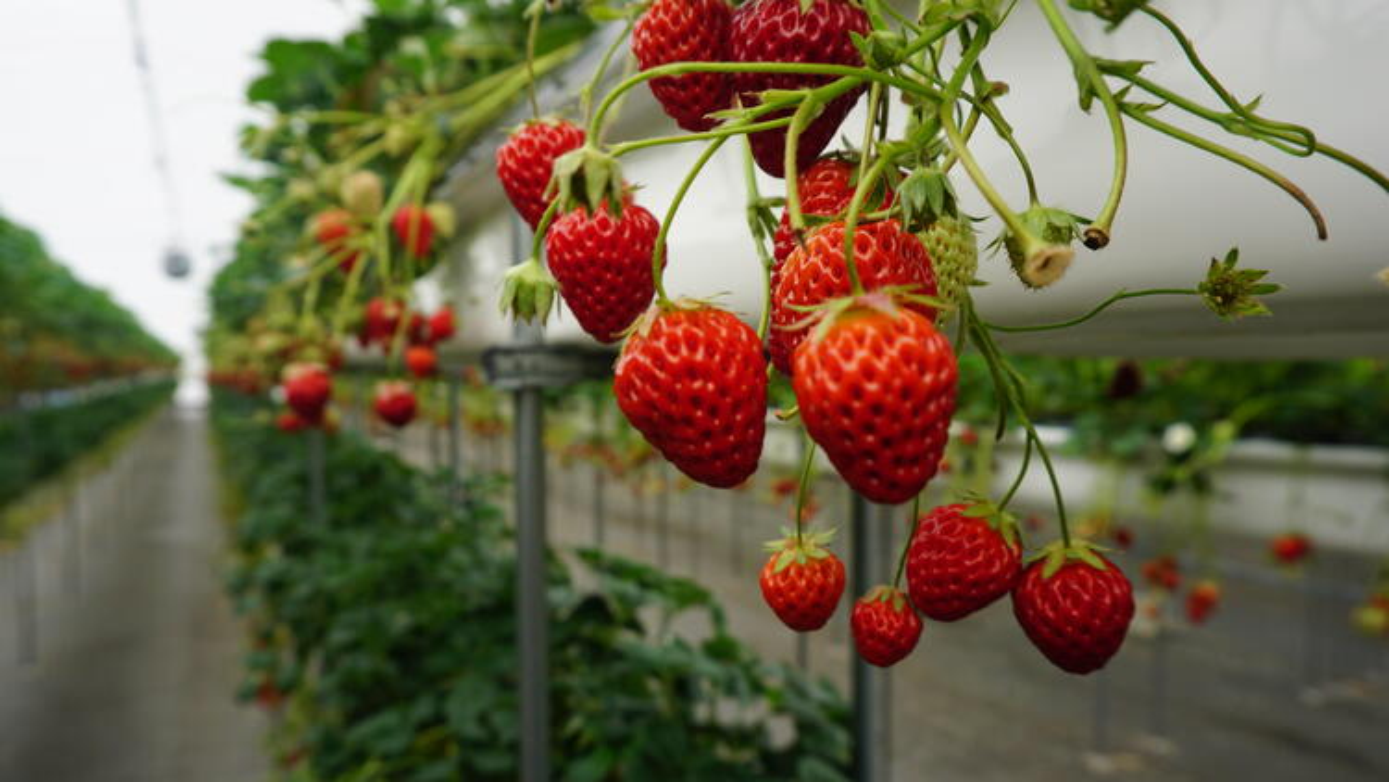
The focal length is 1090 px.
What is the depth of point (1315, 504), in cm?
236.5
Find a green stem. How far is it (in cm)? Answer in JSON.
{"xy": [819, 93], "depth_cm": 22.6}
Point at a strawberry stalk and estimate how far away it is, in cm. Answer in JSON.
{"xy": [673, 215], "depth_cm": 24.1}
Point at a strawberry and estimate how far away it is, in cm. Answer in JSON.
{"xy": [878, 397], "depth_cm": 20.4}
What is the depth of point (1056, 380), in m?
2.256
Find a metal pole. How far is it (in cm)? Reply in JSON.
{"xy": [26, 605], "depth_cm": 463.9}
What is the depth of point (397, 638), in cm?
143.9
